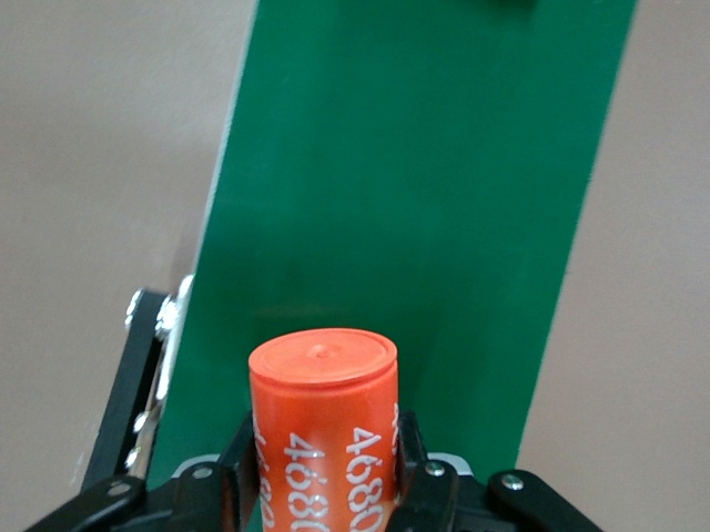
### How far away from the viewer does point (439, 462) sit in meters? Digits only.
0.117

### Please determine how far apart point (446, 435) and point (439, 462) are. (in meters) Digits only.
0.067

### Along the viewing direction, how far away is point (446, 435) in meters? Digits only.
0.180

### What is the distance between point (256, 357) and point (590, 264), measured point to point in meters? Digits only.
0.223

